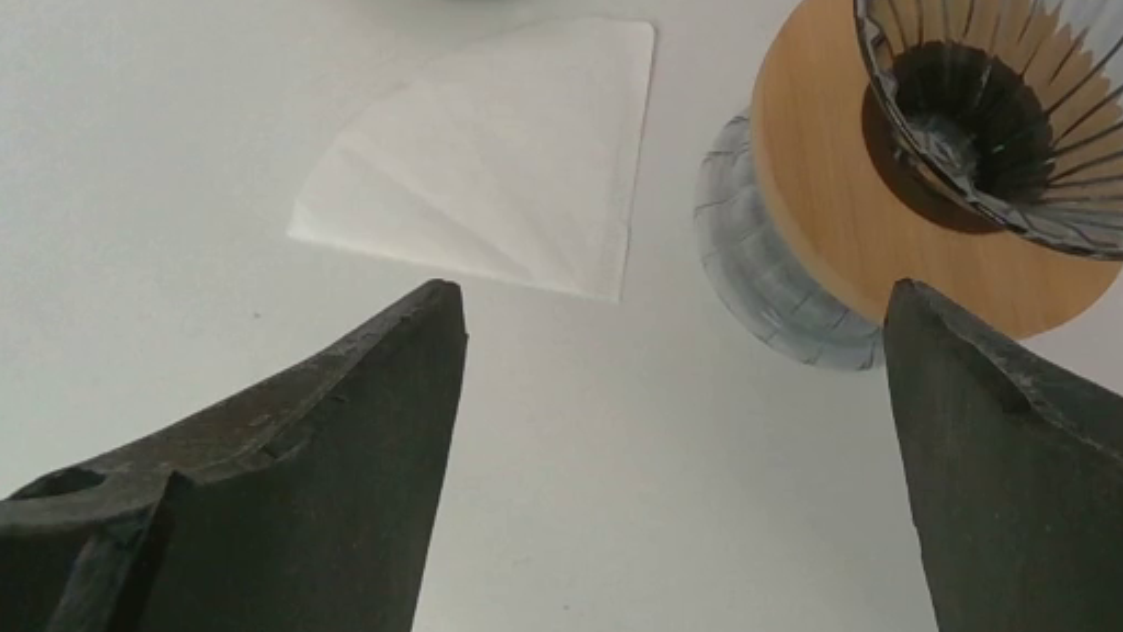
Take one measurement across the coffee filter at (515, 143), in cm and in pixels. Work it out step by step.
Actual size ≈ 10.5 cm
Edges: (355, 117), (636, 164)
Size in the image = √((636 − 355)² + (164 − 117)²) = 285 px
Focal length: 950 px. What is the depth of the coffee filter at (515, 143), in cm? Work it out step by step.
Distance from the camera = focal length × actual size ÷ size in the image = 950 × 10.5 ÷ 285 = 35.0 cm
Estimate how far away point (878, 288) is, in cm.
25.0
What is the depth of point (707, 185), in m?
0.359
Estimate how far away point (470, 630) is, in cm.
29.6
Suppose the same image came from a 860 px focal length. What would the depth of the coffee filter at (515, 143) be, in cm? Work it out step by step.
Distance from the camera = focal length × actual size ÷ size in the image = 860 × 10.5 ÷ 285 = 31.7 cm
